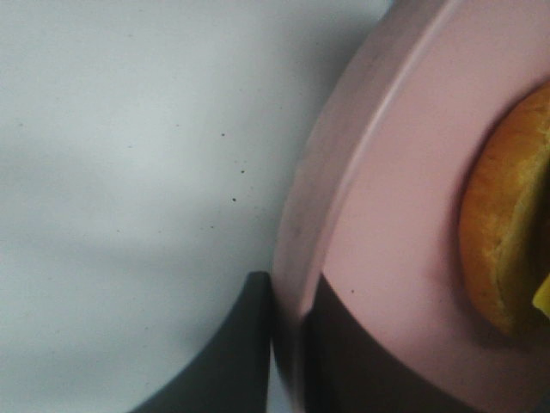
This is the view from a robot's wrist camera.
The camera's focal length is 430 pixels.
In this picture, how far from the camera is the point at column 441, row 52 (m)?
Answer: 0.118 m.
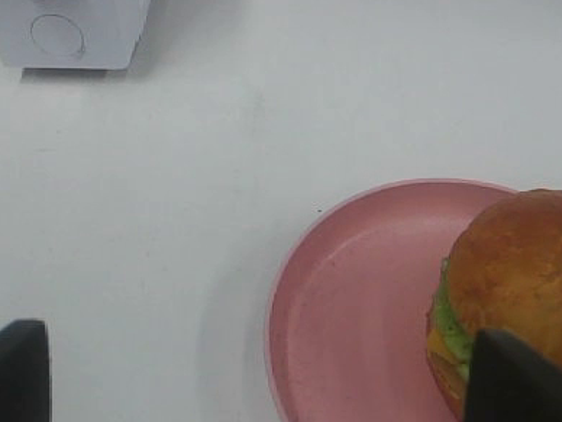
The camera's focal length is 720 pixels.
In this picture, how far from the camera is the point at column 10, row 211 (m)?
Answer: 0.450 m.
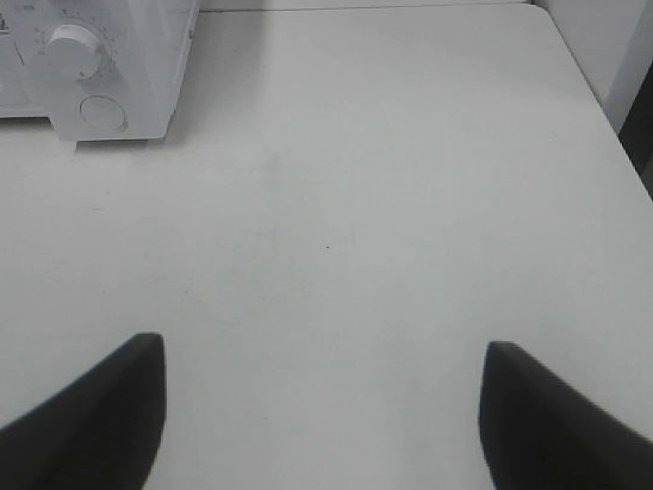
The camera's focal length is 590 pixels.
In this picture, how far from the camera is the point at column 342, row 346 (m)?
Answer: 0.393 m.
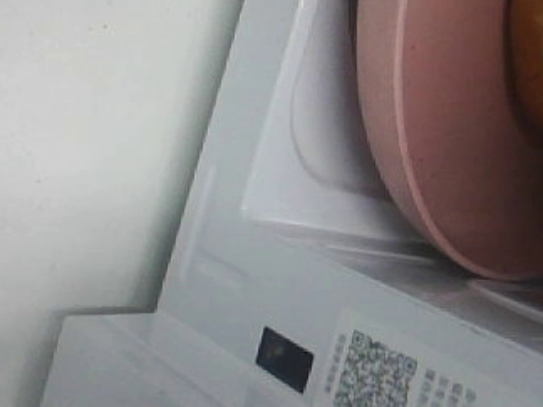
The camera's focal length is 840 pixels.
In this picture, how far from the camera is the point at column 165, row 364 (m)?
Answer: 0.241 m.
